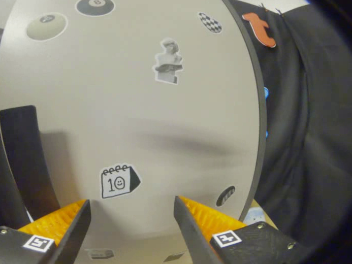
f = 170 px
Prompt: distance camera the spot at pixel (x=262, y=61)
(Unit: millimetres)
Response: ~760 millimeters

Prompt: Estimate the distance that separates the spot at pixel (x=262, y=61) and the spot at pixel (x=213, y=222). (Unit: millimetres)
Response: ~959 millimeters

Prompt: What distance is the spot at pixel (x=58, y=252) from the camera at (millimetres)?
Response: ~46 millimeters

